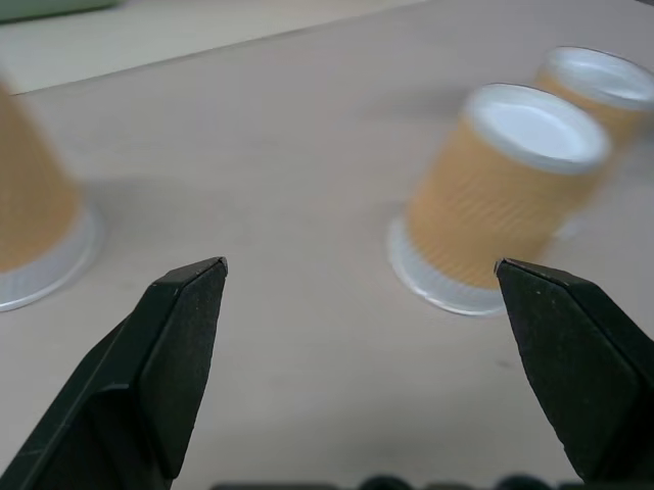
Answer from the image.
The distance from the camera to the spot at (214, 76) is 0.293 metres.
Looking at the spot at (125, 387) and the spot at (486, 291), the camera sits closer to the spot at (125, 387).
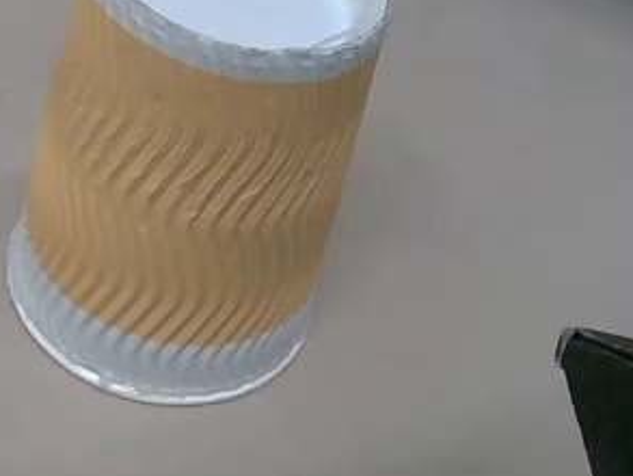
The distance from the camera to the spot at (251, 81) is 0.138 metres.
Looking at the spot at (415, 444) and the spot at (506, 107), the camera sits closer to the spot at (415, 444).
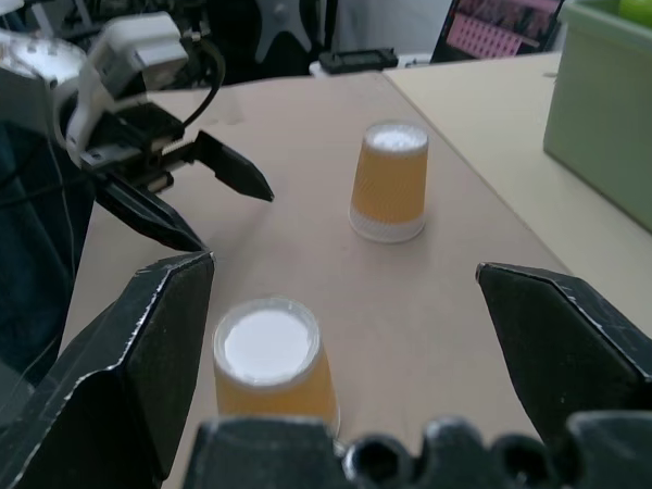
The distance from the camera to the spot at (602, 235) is 0.393 metres.
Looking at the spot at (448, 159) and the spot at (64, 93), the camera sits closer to the spot at (64, 93).
